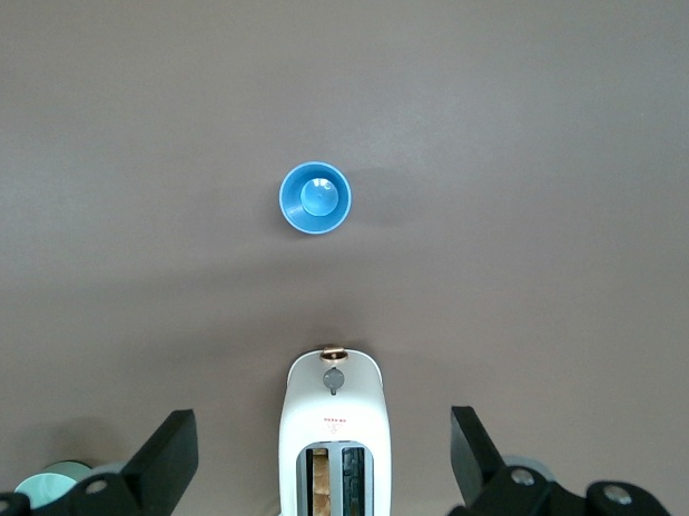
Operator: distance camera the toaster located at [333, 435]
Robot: 18.8 in
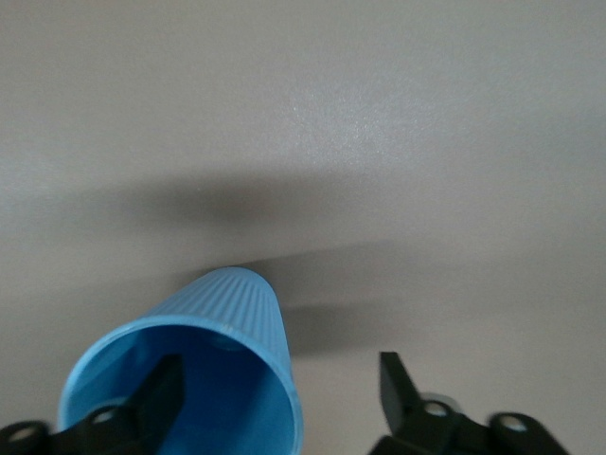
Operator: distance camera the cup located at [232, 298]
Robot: 6.1 in
